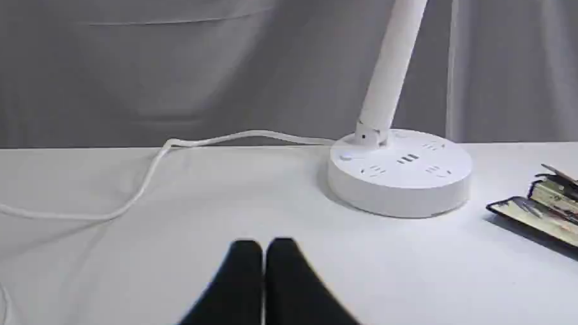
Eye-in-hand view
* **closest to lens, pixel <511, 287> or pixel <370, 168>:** pixel <511, 287>
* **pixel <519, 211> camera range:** 0.56 m
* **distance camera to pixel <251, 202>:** 0.59 m
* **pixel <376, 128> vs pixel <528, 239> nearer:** pixel <528, 239>
